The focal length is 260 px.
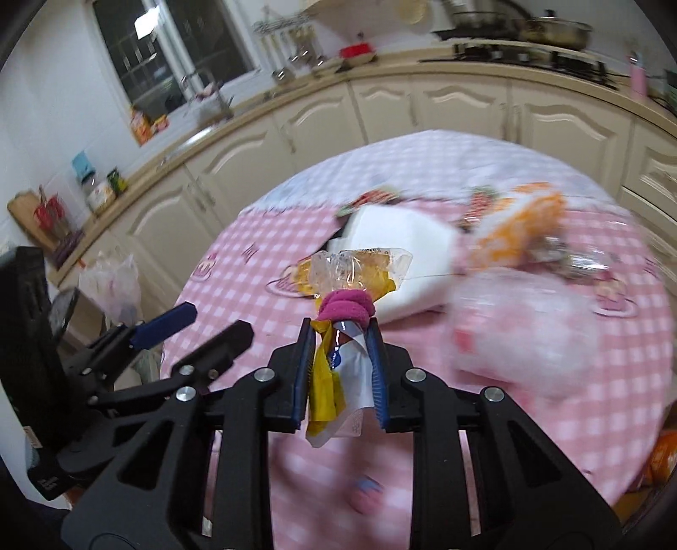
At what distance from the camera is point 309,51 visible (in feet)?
4.395

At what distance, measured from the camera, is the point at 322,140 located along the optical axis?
115.6 cm

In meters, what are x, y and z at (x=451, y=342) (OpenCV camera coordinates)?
(0.059, 0.043, 0.125)

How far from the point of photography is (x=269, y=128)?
3.256 feet

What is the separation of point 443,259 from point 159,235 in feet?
3.680

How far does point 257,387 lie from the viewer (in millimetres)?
70

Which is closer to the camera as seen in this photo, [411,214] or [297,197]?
[411,214]

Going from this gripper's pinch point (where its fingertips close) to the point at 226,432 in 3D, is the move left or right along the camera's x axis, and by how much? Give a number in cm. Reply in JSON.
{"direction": "left", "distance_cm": 3.0}

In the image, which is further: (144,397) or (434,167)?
(434,167)

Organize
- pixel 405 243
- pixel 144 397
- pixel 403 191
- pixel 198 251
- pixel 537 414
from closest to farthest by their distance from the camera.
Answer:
pixel 144 397 → pixel 537 414 → pixel 405 243 → pixel 403 191 → pixel 198 251

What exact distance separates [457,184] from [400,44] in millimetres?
1567

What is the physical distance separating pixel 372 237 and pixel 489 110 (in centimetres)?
78.8

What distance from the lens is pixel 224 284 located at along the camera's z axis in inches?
11.20

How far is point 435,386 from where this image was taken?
7.0 cm

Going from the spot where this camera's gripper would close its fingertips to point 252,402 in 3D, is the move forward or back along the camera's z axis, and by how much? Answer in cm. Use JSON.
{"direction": "back", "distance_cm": 6.6}

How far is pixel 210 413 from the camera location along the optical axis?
0.201ft

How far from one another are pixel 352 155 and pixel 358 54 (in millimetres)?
1491

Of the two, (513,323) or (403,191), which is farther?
(403,191)

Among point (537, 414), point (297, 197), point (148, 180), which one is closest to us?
point (537, 414)

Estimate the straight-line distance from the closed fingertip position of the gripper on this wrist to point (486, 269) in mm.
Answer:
100

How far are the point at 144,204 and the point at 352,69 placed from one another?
1299 mm

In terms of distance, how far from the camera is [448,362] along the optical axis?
152mm

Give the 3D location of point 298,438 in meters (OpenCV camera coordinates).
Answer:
(-0.028, 0.118, 0.143)

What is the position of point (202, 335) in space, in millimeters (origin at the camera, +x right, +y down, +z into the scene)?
(-142, 78, 236)

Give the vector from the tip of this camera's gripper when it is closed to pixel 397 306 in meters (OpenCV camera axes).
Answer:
(0.037, -0.005, 0.041)

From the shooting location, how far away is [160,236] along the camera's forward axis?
91.3cm

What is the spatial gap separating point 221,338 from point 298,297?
0.388 feet
